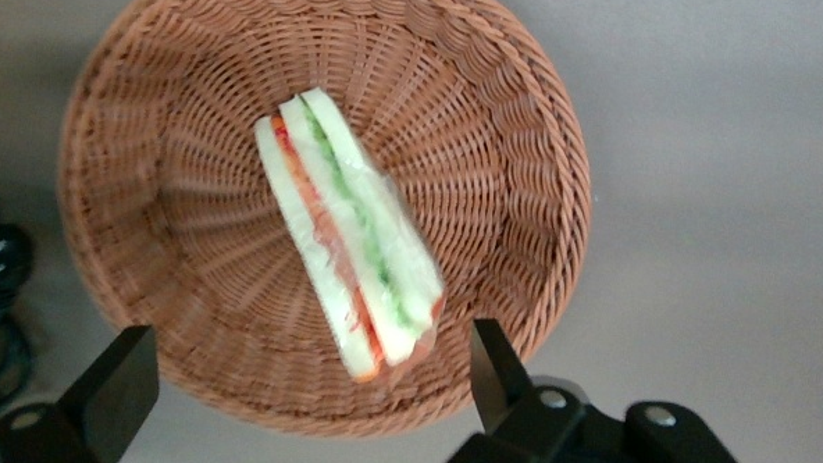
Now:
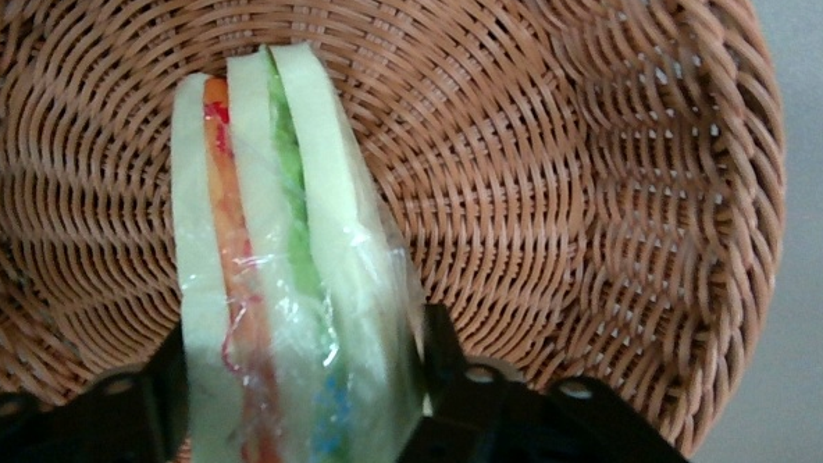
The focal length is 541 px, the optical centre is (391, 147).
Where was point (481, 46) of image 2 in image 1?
[414, 74]
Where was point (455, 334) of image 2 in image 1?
on the gripper
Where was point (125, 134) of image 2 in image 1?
[230, 157]
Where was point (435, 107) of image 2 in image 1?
[395, 112]
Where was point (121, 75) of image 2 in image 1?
[223, 124]
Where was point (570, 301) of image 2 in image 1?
[504, 217]
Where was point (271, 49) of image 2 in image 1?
[301, 95]
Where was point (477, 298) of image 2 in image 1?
[445, 221]
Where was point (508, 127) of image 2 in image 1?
[439, 116]
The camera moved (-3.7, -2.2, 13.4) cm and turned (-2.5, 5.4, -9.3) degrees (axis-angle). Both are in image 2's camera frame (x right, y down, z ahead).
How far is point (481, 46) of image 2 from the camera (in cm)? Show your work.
Match in image 1: (414, 74)
Lens distortion: small
Without the rotation = (414, 74) rotated by (2.5, -5.4, 9.3) degrees = (377, 51)
Parallax in x = 377 - 481 = -104 px
Pixels from centre = 377 - 391 = -14 px
Depth = (focal length · move right - pixels from centre · move ahead) / parallax = (541 · (-3.7) - (-14) · 13.4) / (-104) = (-2001.7 - (-187.6)) / (-104) = -1814.1 / (-104) = 17.4 cm
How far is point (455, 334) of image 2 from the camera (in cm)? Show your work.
Match in image 1: it moves with the camera, so can't triangulate
Depth by eye ≈ 14.1 cm
